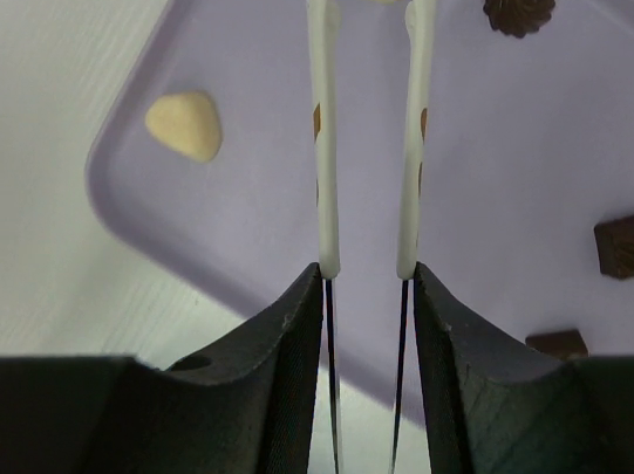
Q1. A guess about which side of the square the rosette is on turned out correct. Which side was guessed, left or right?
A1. left

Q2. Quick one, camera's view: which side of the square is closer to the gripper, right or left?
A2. left

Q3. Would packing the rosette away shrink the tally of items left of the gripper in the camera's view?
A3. no

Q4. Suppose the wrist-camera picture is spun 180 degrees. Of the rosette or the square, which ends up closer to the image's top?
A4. the square

